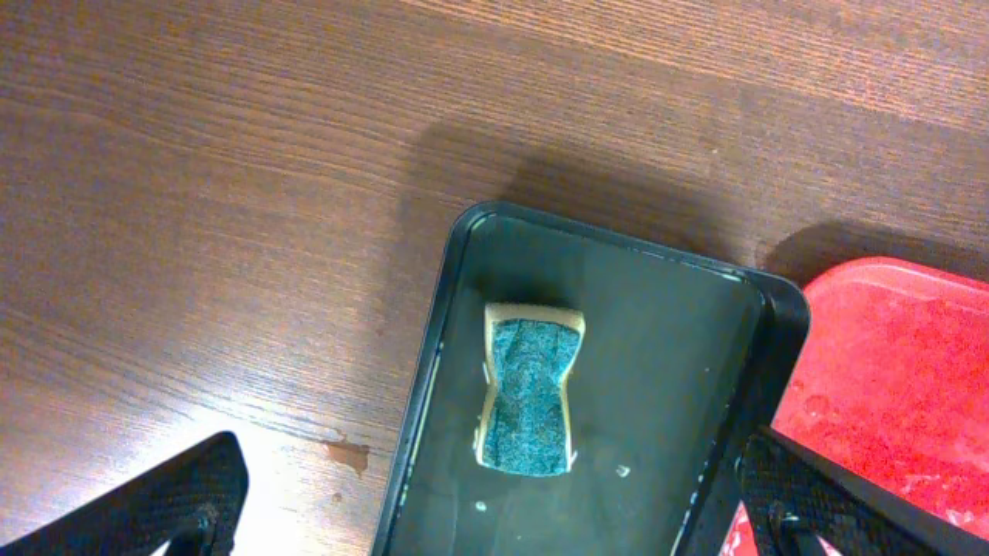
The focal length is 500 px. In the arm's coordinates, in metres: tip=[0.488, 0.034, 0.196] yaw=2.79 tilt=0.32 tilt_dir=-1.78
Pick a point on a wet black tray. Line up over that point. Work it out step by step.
Wet black tray: at (680, 355)
Going straight down, the gripper lands at: (513, 289)
Offset right in the picture ≈ 0.099 m
Offset up in the picture ≈ -0.037 m
Picture right, in the arm's axes = (cos(yaw), sin(yaw)) = (cos(2.79), sin(2.79)) = (-0.939, 0.344)
Picture up, in the arm's axes = (-sin(yaw), cos(yaw)) = (-0.344, -0.939)
Move = offset right * picture right + offset up * picture up = 0.099 * (-0.939, 0.344) + (-0.037) * (-0.344, -0.939) = (-0.080, 0.069) m
Target = tip + move = (0.488, 0.034) + (-0.080, 0.069) = (0.408, 0.103) m
Length of the move = sqrt((-0.080)^2 + 0.069^2) = 0.106 m
Lined up already (within 0.02 m)? 0.106 >= 0.02, so no
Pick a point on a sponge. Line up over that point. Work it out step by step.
Sponge: at (529, 388)
Going straight down, the gripper lands at: (513, 289)
Offset right in the picture ≈ 0.010 m
Offset up in the picture ≈ -0.051 m
Picture right, in the arm's axes = (cos(yaw), sin(yaw)) = (cos(2.79), sin(2.79)) = (-0.939, 0.344)
Picture up, in the arm's axes = (-sin(yaw), cos(yaw)) = (-0.344, -0.939)
Move = offset right * picture right + offset up * picture up = 0.010 * (-0.939, 0.344) + (-0.051) * (-0.344, -0.939) = (0.008, 0.051) m
Target = tip + move = (0.488, 0.034) + (0.008, 0.051) = (0.496, 0.085) m
Length of the move = sqrt(0.008^2 + 0.051^2) = 0.052 m
Lined up already (within 0.02 m)? 0.052 >= 0.02, so no
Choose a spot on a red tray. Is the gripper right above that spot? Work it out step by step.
Red tray: at (912, 371)
Going straight down, the gripper lands at: (513, 289)
Offset right in the picture ≈ 0.234 m
Offset up in the picture ≈ -0.045 m
Picture right, in the arm's axes = (cos(yaw), sin(yaw)) = (cos(2.79), sin(2.79)) = (-0.939, 0.344)
Picture up, in the arm's axes = (-sin(yaw), cos(yaw)) = (-0.344, -0.939)
Move = offset right * picture right + offset up * picture up = 0.234 * (-0.939, 0.344) + (-0.045) * (-0.344, -0.939) = (-0.204, 0.123) m
Target = tip + move = (0.488, 0.034) + (-0.204, 0.123) = (0.284, 0.157) m
Length of the move = sqrt((-0.204)^2 + 0.123^2) = 0.238 m
Lined up (within 0.02 m)? 0.238 >= 0.02, so no
